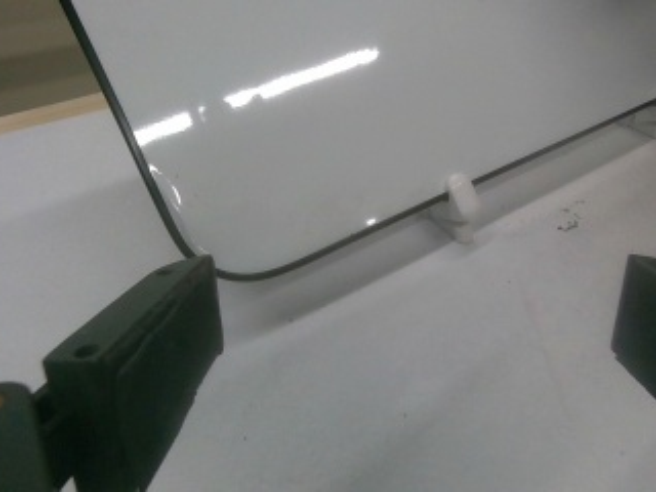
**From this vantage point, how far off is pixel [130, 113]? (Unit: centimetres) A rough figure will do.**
The camera is 17 cm from pixel [130, 113].

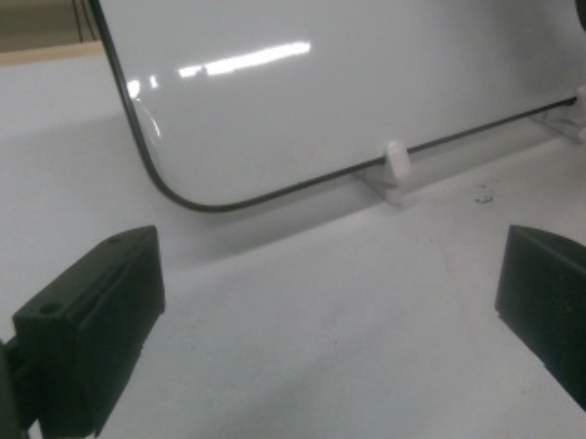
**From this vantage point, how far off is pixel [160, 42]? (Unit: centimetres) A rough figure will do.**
The camera is 17 cm from pixel [160, 42].

